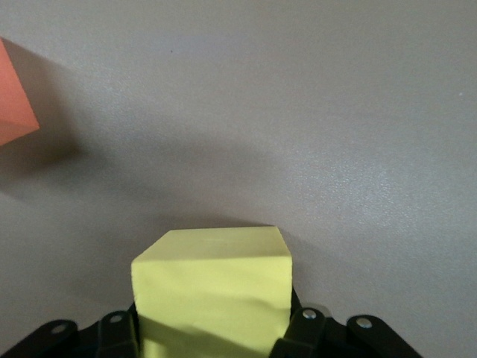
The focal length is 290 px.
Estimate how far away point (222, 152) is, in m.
0.167
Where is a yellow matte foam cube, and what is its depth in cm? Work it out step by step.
Pixel: (212, 287)
Endpoints: (133, 292), (291, 292)
Size in the image = 291 - 133 = 158 px
Physical size: about 6.0 cm
Distance = focal length * physical size / size in the image = 290 * 6.0 / 158 = 11.0 cm
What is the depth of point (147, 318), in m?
0.111
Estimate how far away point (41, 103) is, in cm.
16.7
